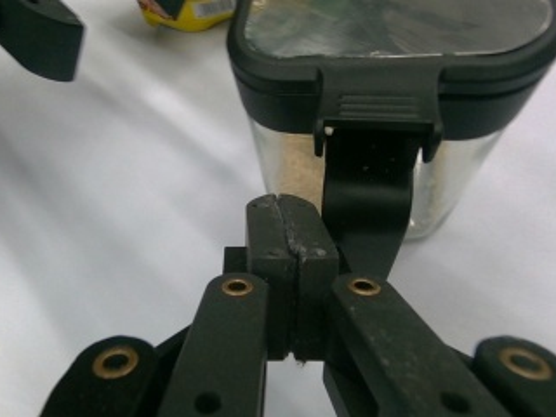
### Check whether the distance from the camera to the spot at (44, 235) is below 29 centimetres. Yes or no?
Yes.

